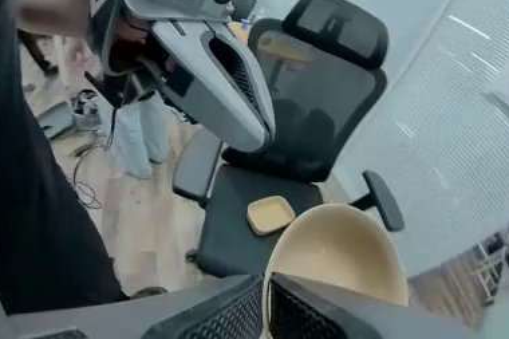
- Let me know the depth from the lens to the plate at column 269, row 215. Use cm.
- about 72.7 centimeters
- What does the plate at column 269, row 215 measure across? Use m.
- about 0.125 meters
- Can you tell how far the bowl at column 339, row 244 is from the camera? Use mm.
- about 138 millimeters
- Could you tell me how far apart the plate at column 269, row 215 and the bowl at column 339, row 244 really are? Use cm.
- about 59.9 centimeters
